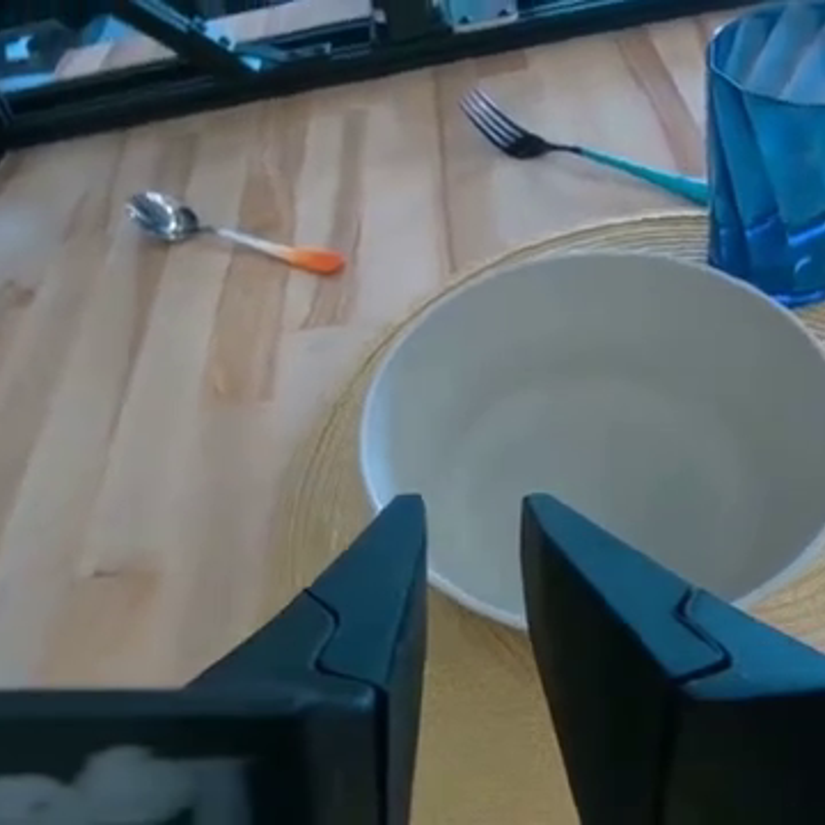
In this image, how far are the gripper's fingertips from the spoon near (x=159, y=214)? Around 444 millimeters, I'd say.
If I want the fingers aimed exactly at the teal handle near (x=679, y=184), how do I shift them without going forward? 140 millimeters to the right and 26 millimeters up to line up with the teal handle near (x=679, y=184).
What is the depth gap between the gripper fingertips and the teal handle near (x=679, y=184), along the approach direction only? 352 millimeters forward.
